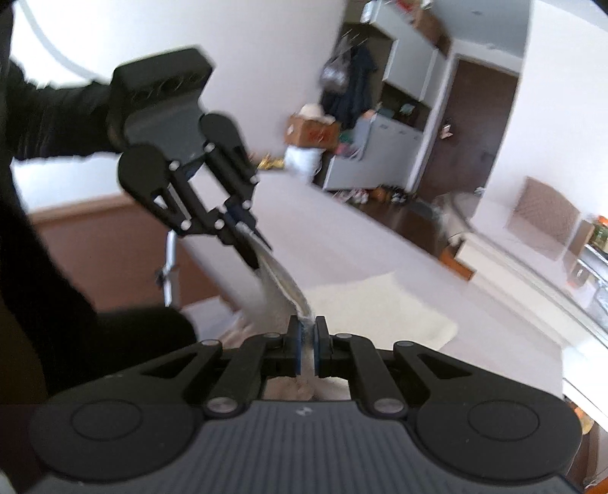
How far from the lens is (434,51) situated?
7.502 ft

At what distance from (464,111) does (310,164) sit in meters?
2.21

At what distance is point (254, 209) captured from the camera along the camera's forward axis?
484 mm

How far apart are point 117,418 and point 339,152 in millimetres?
2517

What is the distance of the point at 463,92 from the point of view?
2650mm

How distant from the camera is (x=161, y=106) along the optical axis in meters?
0.20

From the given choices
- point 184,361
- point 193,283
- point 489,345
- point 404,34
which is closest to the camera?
point 184,361

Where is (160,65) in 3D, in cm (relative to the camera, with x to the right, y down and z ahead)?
(-11.1, -14.7, 15.8)

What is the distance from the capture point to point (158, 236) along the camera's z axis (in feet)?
4.95

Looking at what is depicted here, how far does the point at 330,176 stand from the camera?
2427mm

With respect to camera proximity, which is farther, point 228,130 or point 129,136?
point 228,130

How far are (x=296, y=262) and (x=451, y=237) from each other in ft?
1.06

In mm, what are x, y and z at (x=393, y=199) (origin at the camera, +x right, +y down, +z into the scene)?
(1014, -665, 3084)

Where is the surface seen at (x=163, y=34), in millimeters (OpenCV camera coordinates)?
(-875, -1382, 1168)

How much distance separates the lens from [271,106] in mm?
2017

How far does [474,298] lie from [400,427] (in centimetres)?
45.8

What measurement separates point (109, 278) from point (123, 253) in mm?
227

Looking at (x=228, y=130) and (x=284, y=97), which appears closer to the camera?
(x=228, y=130)

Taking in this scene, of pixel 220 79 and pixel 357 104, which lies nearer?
pixel 220 79

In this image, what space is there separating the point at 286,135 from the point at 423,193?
6.882 feet

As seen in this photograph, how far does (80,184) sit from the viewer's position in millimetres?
1391

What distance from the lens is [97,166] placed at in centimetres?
141.5

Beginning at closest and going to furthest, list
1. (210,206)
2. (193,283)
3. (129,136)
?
1. (129,136)
2. (210,206)
3. (193,283)
